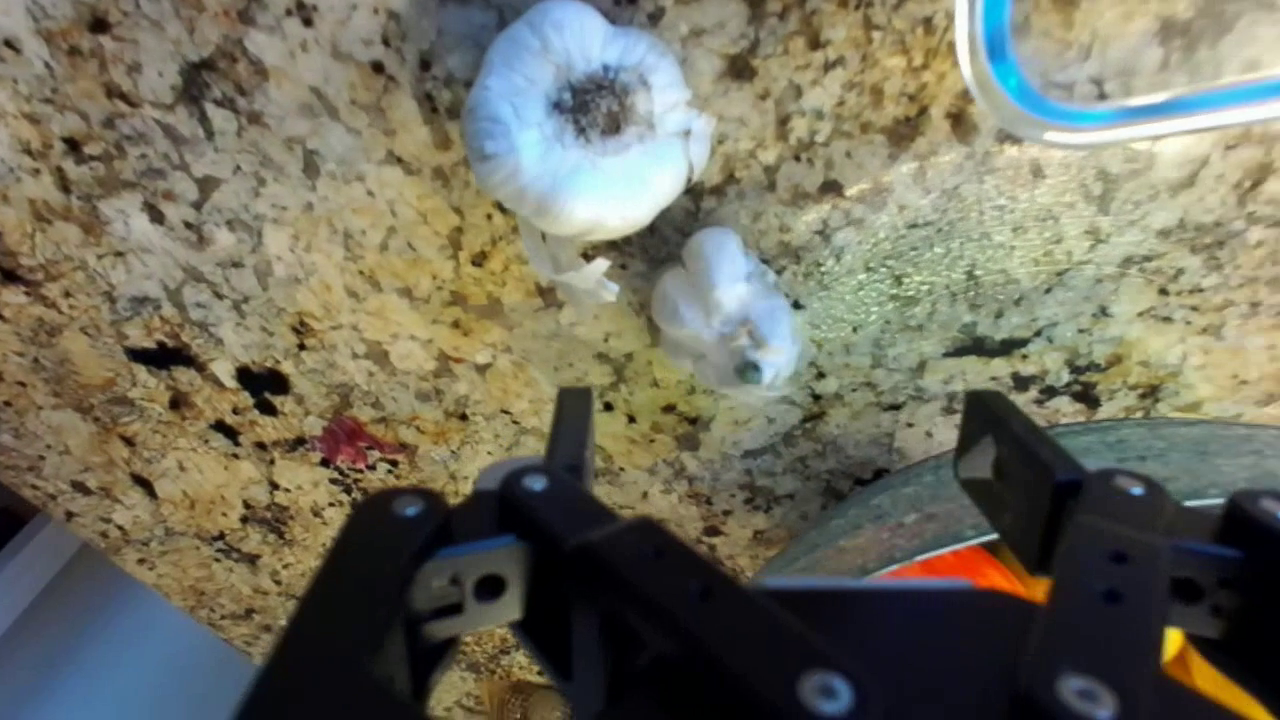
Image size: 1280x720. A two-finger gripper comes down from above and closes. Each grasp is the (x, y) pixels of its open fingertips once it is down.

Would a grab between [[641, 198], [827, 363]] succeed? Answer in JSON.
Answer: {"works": false, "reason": "blocked"}

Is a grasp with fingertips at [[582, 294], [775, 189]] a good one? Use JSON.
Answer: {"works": false, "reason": "slips"}

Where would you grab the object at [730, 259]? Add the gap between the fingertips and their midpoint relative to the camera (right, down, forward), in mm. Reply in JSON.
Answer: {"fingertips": [[620, 302], [824, 317]], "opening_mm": 68, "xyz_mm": [26, -18, 246]}

